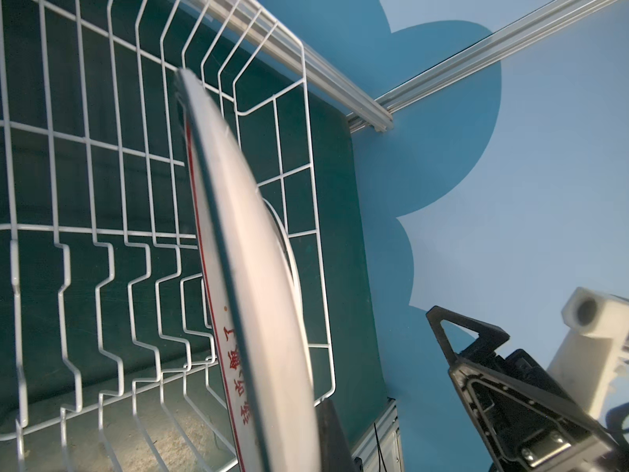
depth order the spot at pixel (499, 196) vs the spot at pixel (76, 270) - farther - The spot at pixel (499, 196).
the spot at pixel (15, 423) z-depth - 18.6cm.
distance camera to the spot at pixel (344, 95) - 53.4cm.
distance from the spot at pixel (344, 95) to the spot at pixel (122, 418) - 56.5cm.
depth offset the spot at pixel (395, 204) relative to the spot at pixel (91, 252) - 45.1cm.
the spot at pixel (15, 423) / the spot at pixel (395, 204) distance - 69.9cm.
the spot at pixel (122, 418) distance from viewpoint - 23.8cm.
